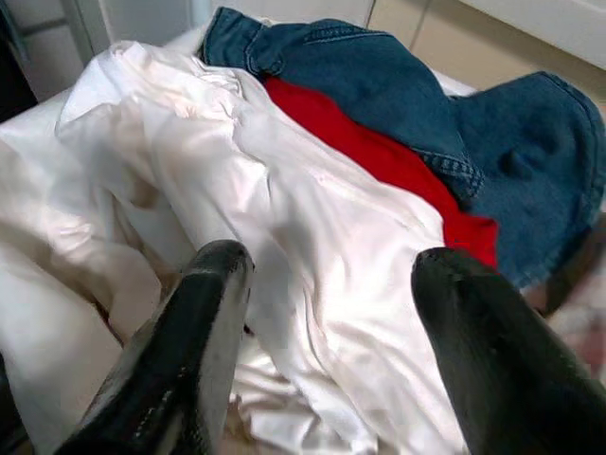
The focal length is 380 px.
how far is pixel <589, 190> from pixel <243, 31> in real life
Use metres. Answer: 0.283
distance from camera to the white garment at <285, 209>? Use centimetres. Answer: 20.6
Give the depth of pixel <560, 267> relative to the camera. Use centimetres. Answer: 28.8
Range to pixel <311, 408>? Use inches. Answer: 6.5
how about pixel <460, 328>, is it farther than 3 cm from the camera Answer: Yes.
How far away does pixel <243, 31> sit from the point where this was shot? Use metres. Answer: 0.280
